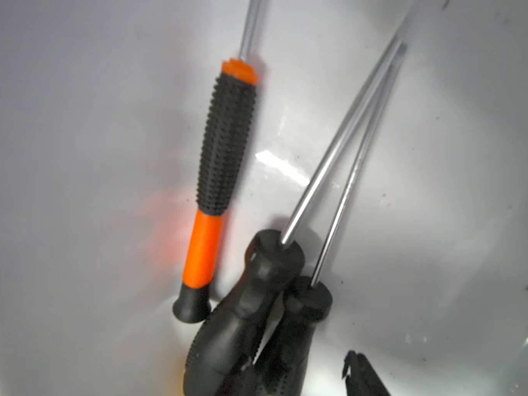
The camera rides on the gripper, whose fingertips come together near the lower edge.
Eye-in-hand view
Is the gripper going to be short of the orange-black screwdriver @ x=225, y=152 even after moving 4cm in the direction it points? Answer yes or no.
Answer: no
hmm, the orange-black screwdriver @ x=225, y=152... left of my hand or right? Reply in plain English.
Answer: To grasp the orange-black screwdriver @ x=225, y=152, the jaws have to slide left.
